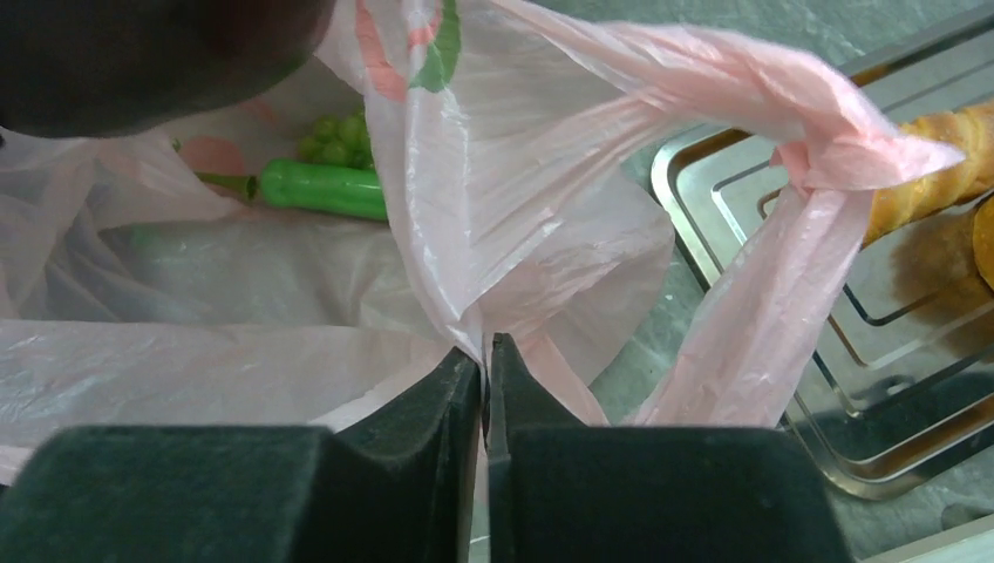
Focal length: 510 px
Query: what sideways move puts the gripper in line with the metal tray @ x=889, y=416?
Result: right: 9.6 in
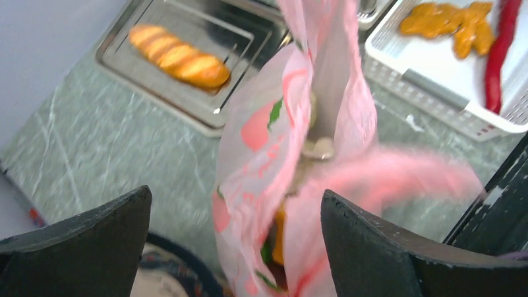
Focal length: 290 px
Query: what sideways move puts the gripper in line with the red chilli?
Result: right: 13.2 in
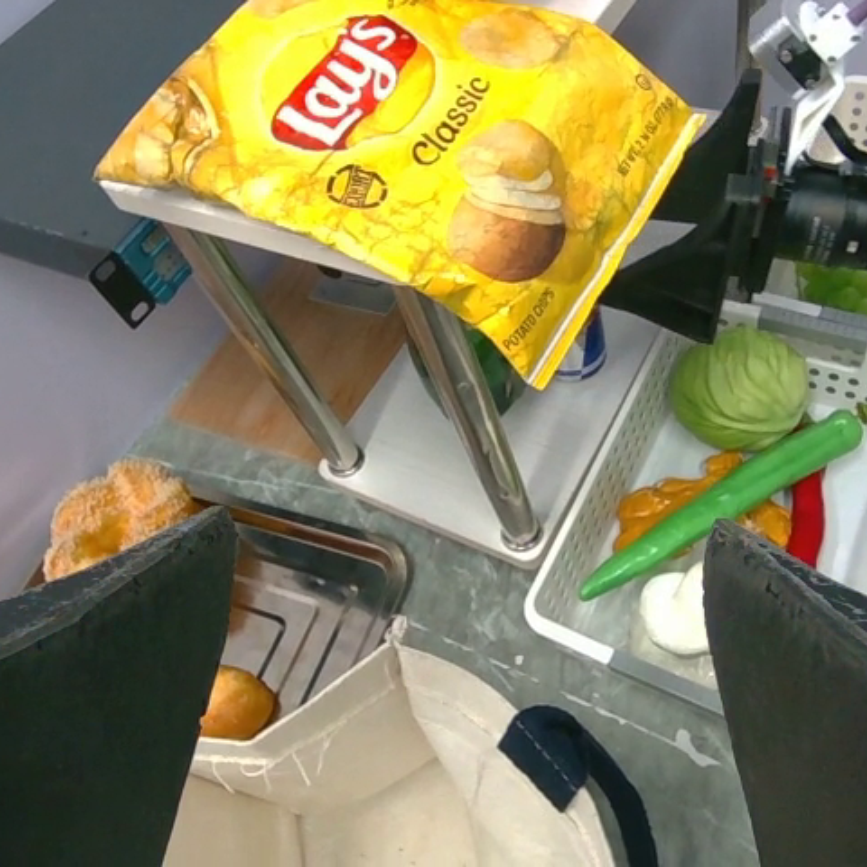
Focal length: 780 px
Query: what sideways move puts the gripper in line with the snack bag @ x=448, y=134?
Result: left: 0.7 in
